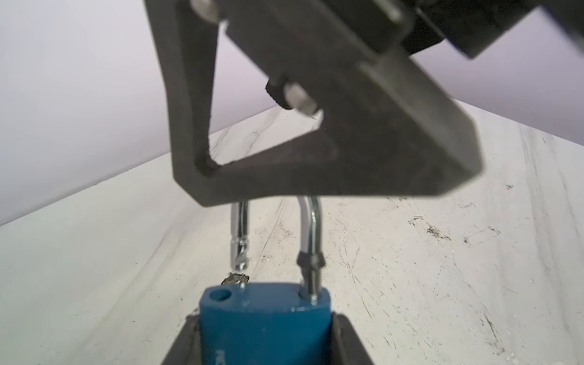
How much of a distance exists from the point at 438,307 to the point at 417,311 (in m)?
0.024

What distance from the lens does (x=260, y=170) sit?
0.074 metres

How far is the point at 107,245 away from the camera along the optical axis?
1.291 ft

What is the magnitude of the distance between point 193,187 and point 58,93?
17.42 inches

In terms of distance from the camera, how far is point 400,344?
0.319m

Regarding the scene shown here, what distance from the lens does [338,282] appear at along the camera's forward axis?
36.3 cm

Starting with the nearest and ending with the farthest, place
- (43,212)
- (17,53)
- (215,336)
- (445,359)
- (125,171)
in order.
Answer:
(215,336) → (445,359) → (17,53) → (43,212) → (125,171)

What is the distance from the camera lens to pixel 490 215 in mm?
441

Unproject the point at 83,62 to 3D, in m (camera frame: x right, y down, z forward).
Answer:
(-0.290, -0.156, 0.405)

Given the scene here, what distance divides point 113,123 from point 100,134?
26 millimetres

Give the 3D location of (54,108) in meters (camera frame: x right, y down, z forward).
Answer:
(-0.333, -0.096, 0.409)

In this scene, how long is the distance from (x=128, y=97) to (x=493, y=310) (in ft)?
1.755

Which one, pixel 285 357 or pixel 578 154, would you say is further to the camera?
pixel 578 154

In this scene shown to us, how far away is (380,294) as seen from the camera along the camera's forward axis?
0.355 meters

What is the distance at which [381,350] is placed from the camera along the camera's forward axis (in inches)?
12.39

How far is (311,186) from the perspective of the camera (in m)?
0.067

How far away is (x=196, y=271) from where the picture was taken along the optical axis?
36.9 centimetres

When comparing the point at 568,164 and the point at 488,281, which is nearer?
the point at 488,281

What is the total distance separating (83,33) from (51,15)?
4.0 cm

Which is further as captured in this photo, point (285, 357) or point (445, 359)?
point (445, 359)

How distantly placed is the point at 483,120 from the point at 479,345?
0.436 metres

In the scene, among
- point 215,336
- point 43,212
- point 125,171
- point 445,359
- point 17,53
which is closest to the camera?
point 215,336

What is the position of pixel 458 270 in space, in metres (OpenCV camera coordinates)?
(0.186, 0.091, 0.380)
